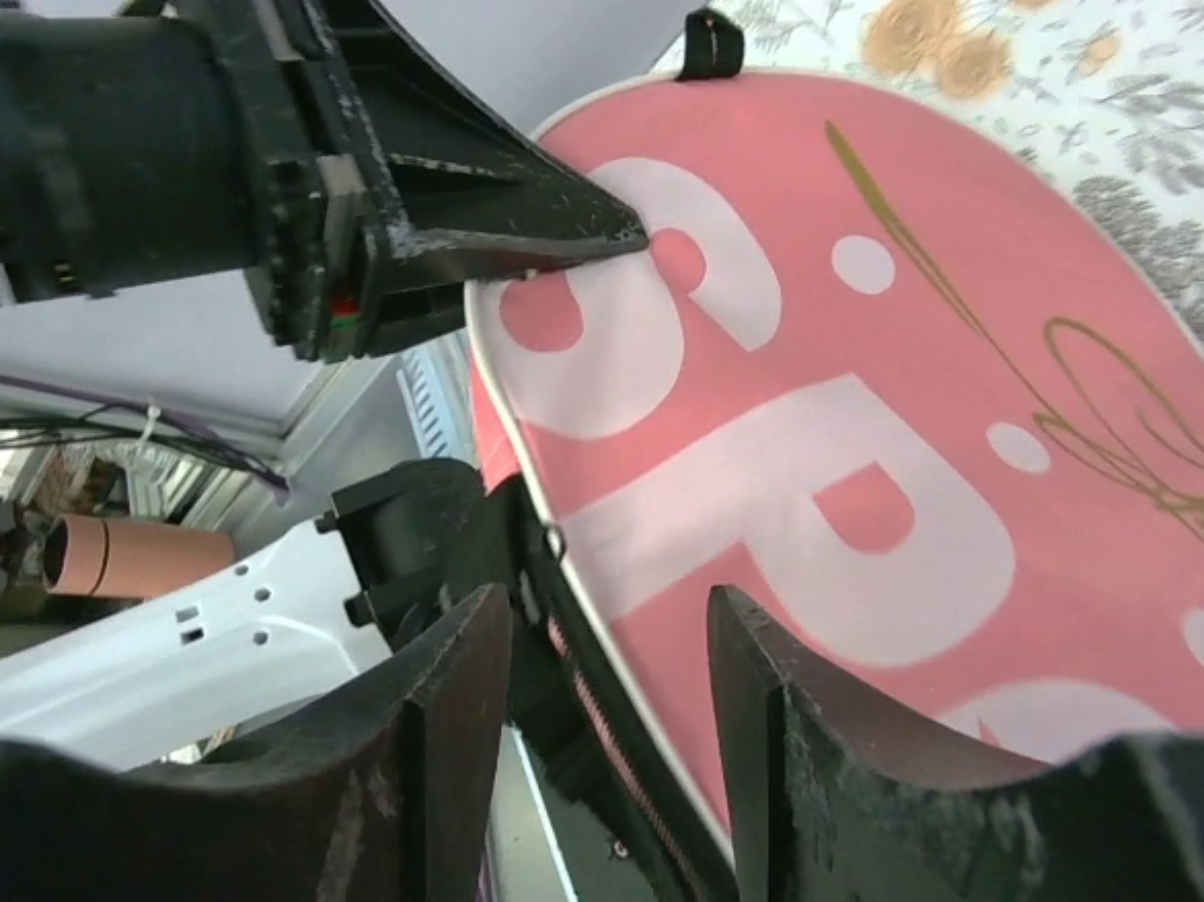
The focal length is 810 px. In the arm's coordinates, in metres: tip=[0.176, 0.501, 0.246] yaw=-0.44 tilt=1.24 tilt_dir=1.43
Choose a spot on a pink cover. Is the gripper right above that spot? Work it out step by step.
Pink cover: at (880, 395)
Going straight down, the gripper lands at: (982, 659)
Error right in the image ≈ 0.022 m (measured parallel to the ground, though from here the point appears left of the landing spot)
Error up in the image ≈ 0.063 m
Image right, in the arm's axes = (cos(yaw), sin(yaw)) = (cos(-0.44), sin(-0.44)) = (0.905, -0.426)
Image up, in the arm's axes = (-sin(yaw), cos(yaw)) = (0.426, 0.905)
Move = error right × image right + error up × image up = 0.022 × (0.905, -0.426) + 0.063 × (0.426, 0.905) = (0.047, 0.048) m
Target = tip + move = (0.176, 0.501) + (0.047, 0.048) = (0.223, 0.549) m
Distance to move = √(0.047² + 0.048²) = 0.067 m
Lined up (within 0.02 m)? 0.067 ≥ 0.02, so no
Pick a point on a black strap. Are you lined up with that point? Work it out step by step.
Black strap: at (716, 42)
Going straight down, the gripper lands at: (982, 659)
Error right in the image ≈ -0.010 m
Error up in the image ≈ 0.184 m
Image right, in the arm's axes = (cos(yaw), sin(yaw)) = (cos(-0.44), sin(-0.44)) = (0.905, -0.426)
Image up, in the arm's axes = (-sin(yaw), cos(yaw)) = (0.426, 0.905)
Move = error right × image right + error up × image up = -0.010 × (0.905, -0.426) + 0.184 × (0.426, 0.905) = (0.069, 0.171) m
Target = tip + move = (0.176, 0.501) + (0.069, 0.171) = (0.245, 0.672) m
Distance to move = √(0.069² + 0.171²) = 0.184 m
Lined up (within 0.02 m)? 0.184 ≥ 0.02, so no
